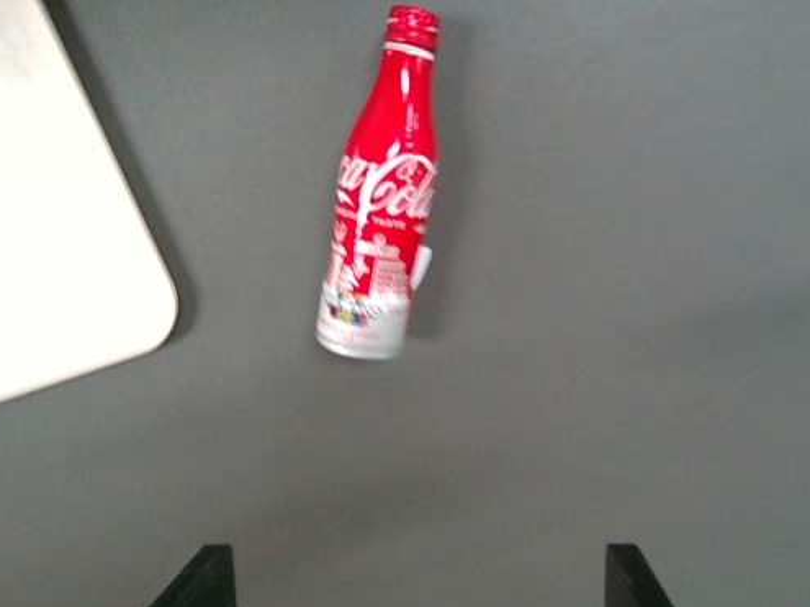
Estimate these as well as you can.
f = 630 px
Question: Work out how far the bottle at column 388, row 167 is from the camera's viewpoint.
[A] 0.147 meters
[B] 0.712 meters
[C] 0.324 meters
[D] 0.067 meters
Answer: C

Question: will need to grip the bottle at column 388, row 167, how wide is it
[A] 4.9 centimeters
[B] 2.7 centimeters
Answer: A

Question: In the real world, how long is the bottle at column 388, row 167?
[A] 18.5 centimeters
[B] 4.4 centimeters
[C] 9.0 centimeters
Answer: A

